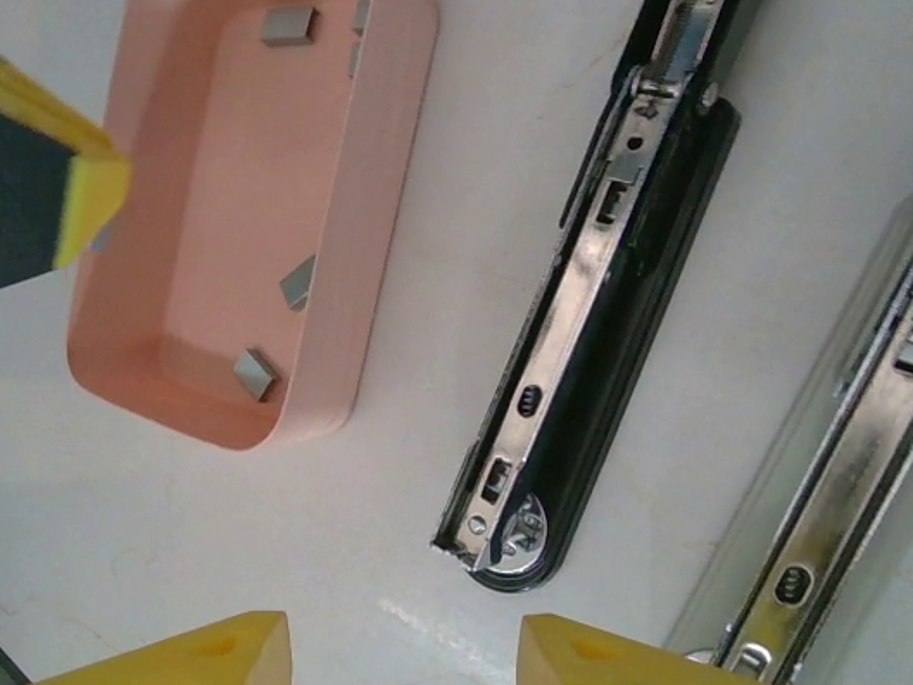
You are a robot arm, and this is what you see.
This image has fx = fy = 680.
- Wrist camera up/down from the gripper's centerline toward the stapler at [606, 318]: up
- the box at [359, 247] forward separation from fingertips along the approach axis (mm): 154
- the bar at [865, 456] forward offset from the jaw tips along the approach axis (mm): 52
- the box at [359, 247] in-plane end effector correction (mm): 15 left; 17 up
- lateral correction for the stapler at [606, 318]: right
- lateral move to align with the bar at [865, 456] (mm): 96 right
